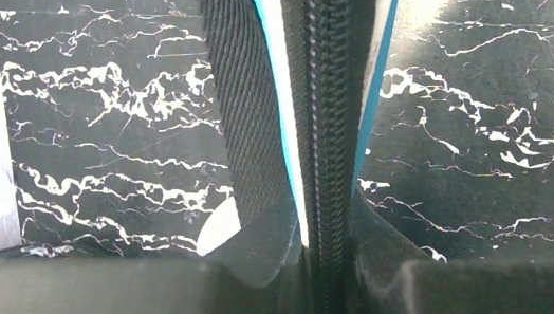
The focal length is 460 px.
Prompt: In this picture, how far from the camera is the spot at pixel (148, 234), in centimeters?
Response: 56.5

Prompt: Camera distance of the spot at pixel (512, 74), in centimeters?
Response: 32.6

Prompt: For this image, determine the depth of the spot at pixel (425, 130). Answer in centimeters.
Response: 37.0

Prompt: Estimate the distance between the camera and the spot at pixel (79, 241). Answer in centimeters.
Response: 63.2

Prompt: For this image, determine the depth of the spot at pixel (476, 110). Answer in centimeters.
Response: 34.6

